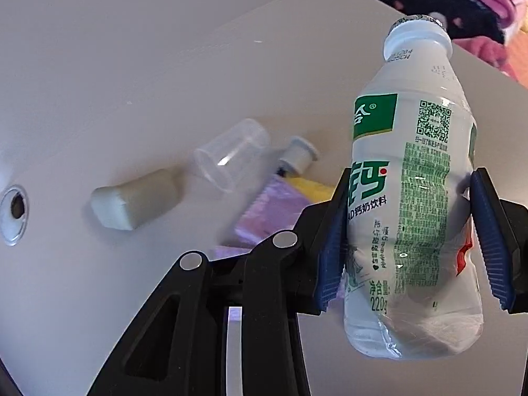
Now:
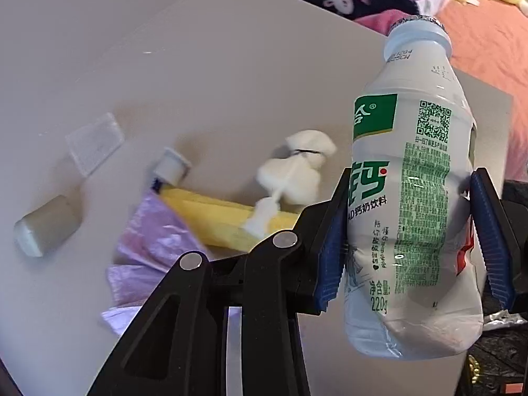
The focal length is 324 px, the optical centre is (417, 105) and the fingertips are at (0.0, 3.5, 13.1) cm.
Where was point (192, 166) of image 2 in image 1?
[320, 155]
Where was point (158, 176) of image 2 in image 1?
[284, 163]
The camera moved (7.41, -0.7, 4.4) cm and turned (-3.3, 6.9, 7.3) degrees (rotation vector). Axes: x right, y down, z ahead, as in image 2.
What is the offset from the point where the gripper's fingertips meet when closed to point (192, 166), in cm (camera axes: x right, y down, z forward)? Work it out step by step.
Match in image 1: (320, 155)
Lens distortion: too large to triangulate
Depth: about 22.6 cm
Right of the camera: about -19.4 cm
Down from the camera: about 5.2 cm
From the fingertips = (right, down, depth) - fingertips = (-19.4, 5.2, 22.6) - (0.0, 3.5, 13.1) = (-19.4, 1.7, 9.5) cm
Is that point where the fingertips would close? no
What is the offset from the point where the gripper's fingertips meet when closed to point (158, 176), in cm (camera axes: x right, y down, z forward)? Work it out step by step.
Match in image 1: (284, 163)
Lens distortion: too large to triangulate
Depth: about 19.0 cm
Right of the camera: about -20.5 cm
Down from the camera: about 5.6 cm
From the fingertips = (right, down, depth) - fingertips = (-20.5, 5.6, 19.0) - (0.0, 3.5, 13.1) = (-20.5, 2.1, 5.9) cm
Is that point where the fingertips would close? no
